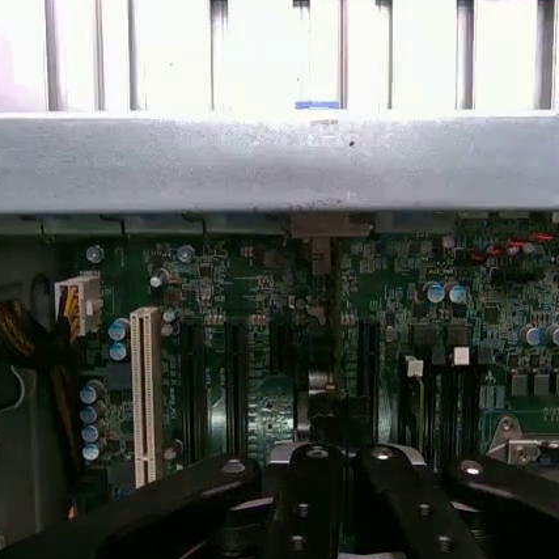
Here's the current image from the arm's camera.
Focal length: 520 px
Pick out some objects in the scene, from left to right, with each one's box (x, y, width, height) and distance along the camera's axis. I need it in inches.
1. white slot connector: [54, 275, 48, 61]; 8.7 in
2. white slot connector: [130, 308, 34, 180]; 8.9 in
3. black memory slot: [181, 322, 27, 140]; 9.5 in
4. black memory slot: [225, 322, 24, 134]; 9.3 in
5. black memory slot: [270, 318, 25, 60]; 9.2 in
6. black memory slot: [357, 321, 23, 123]; 9.2 in
7. black memory slot: [397, 355, 14, 90]; 9.5 in
8. black memory slot: [440, 365, 20, 101]; 9.4 in
9. blue capacitor: [449, 284, 18, 21]; 9.2 in
10. black memory slot: [461, 363, 19, 93]; 9.3 in

